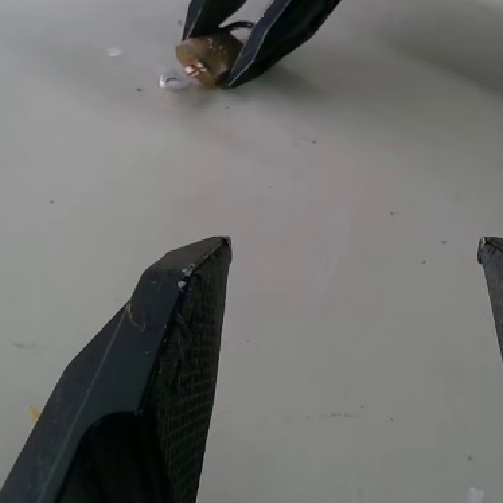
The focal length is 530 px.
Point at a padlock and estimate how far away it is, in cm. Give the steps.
Pixel: (206, 57)
Edge pixels: (186, 40), (230, 67)
Size in the image = √((230 - 186)² + (67 - 40)²) = 52 px
Real size ≈ 2.3 cm
Depth = focal length · real size / size in the image = 530 · 2.3 / 52 = 23.4 cm
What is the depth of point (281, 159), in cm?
21.4
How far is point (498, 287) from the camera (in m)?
0.095
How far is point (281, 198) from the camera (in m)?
0.203
